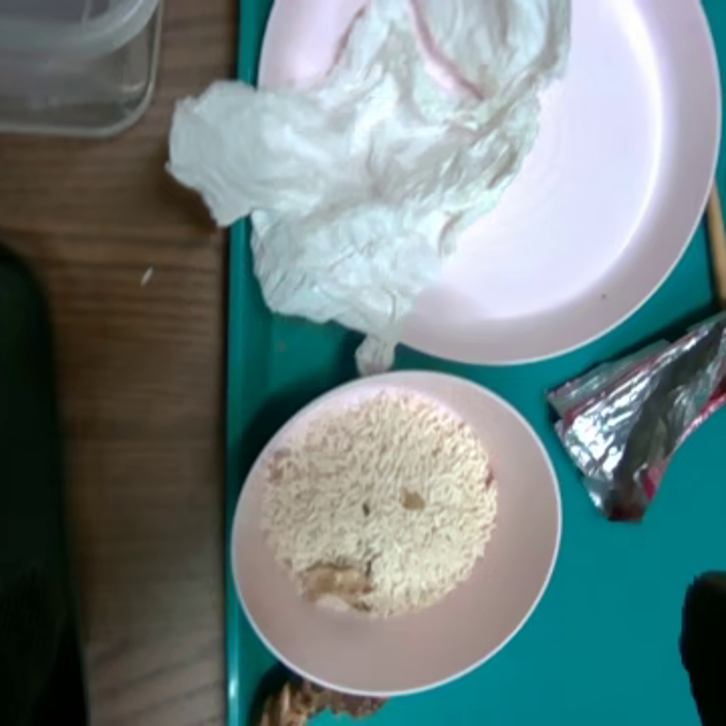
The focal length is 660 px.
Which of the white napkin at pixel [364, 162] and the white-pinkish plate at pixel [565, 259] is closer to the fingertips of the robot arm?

The white napkin.

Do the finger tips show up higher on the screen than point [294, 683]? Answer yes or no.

Yes.

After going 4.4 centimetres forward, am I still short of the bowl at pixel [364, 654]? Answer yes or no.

Yes.

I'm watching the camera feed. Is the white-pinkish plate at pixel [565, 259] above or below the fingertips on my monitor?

Above.

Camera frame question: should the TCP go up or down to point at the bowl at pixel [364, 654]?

Down.

